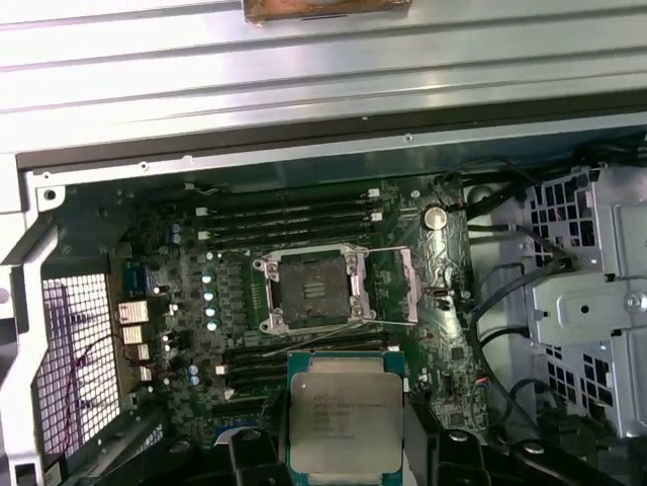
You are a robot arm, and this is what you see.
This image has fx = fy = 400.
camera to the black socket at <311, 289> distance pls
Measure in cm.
Roughly 35.5 centimetres.
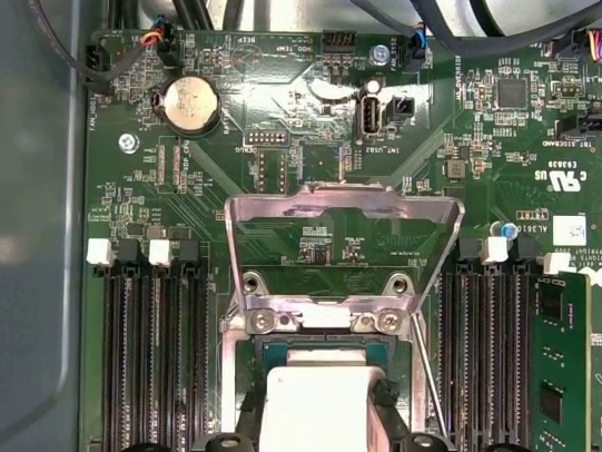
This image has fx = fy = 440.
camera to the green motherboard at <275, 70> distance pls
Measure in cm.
Roughly 16.8 centimetres.
